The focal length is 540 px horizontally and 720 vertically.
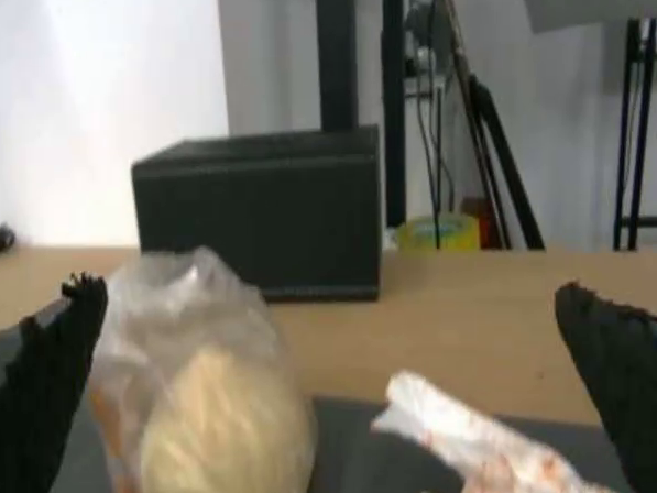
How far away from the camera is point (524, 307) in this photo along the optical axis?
15.99 inches

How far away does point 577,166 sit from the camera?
2562mm

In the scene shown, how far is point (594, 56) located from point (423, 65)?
1.016m

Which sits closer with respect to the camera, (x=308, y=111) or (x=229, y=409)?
(x=229, y=409)

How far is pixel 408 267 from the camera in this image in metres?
0.500

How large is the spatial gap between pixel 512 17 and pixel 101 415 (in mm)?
2566

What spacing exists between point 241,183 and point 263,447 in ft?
0.824

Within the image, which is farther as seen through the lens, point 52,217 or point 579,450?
point 52,217

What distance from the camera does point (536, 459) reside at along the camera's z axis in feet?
0.644

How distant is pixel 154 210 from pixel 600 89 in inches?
97.17

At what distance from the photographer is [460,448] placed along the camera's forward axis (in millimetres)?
208

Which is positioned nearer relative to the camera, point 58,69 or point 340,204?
point 340,204

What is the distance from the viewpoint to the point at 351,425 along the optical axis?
0.279 metres

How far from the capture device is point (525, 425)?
27.6 cm

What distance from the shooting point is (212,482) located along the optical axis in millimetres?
201

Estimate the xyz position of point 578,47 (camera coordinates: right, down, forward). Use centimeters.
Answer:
(107.4, -63.9, 245.6)

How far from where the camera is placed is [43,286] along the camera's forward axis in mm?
539

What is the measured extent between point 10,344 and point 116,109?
1.939 ft

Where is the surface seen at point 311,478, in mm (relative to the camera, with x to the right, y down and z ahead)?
(-8, 79, 238)

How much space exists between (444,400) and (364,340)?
0.162 meters

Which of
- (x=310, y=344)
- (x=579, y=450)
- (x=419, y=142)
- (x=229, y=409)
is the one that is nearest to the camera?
(x=229, y=409)

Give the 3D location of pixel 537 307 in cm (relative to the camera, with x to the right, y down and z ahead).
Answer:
(15.2, 3.4, 40.4)

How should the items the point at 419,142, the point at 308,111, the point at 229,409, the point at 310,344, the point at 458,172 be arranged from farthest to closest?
1. the point at 458,172
2. the point at 419,142
3. the point at 308,111
4. the point at 310,344
5. the point at 229,409
